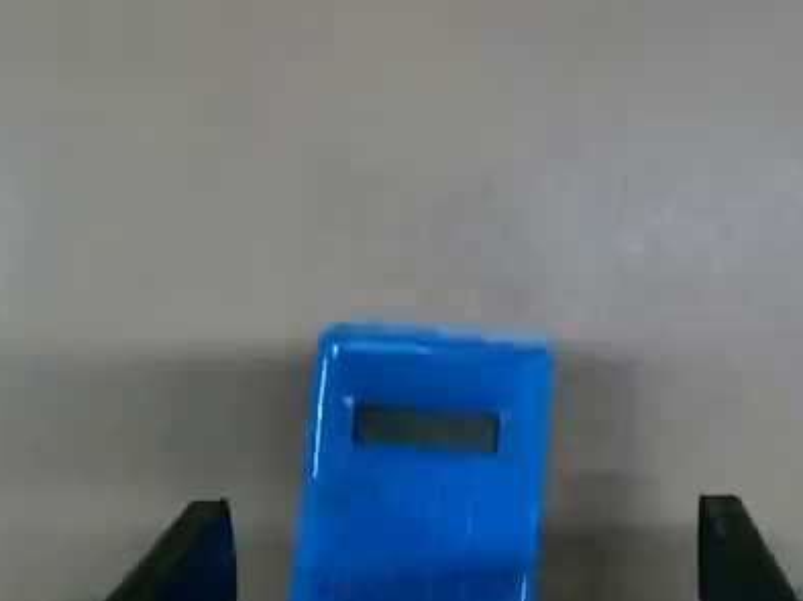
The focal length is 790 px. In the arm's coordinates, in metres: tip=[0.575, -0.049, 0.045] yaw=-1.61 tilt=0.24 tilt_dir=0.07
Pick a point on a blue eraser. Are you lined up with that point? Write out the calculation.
Blue eraser: at (422, 500)
Going straight down, the gripper lands at: (474, 499)
Error right in the image: about -0.011 m
Error up in the image: about 0.000 m
Image right, in the arm's axes = (cos(yaw), sin(yaw)) = (cos(-1.61), sin(-1.61)) = (-0.039, -0.999)
Image up, in the arm's axes = (-sin(yaw), cos(yaw)) = (0.999, -0.039)
Move = error right * image right + error up * image up = -0.011 * (-0.039, -0.999) + 0.000 * (0.999, -0.039) = (0.000, 0.011) m
Goal = tip + move = (0.575, -0.049) + (0.000, 0.011) = (0.575, -0.038) m
Distance to move = sqrt(0.000^2 + 0.011^2) = 0.011 m
Lined up (within 0.02 m)? 0.011 < 0.02, so yes
